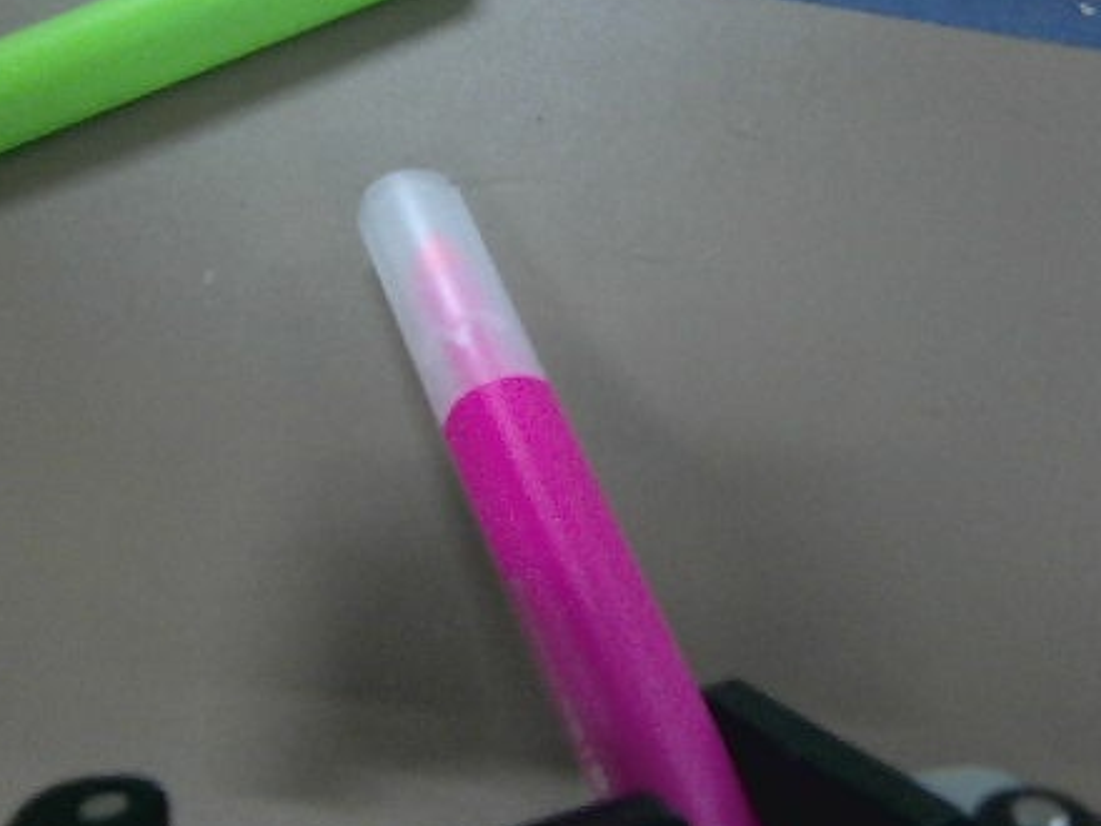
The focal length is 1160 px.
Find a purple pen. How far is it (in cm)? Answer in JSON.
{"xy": [614, 664], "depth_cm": 13.2}
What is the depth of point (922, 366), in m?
0.171
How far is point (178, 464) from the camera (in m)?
0.165
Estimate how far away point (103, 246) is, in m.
0.175
